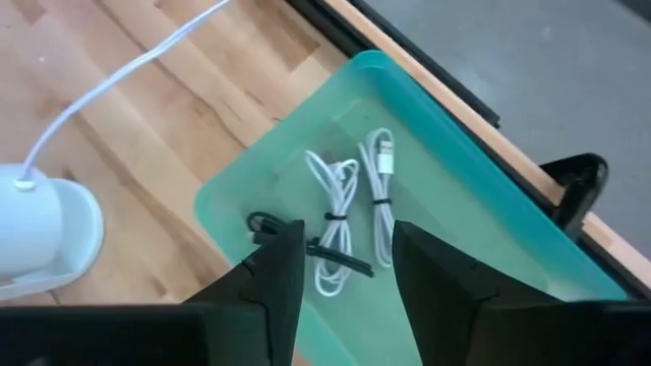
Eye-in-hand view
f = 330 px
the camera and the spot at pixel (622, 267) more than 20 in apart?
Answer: no
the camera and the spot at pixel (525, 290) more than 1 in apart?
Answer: yes
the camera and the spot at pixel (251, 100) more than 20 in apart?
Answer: no
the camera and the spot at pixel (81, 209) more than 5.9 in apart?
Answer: yes
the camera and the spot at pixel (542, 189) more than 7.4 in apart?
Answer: yes
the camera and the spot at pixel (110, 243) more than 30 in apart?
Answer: no
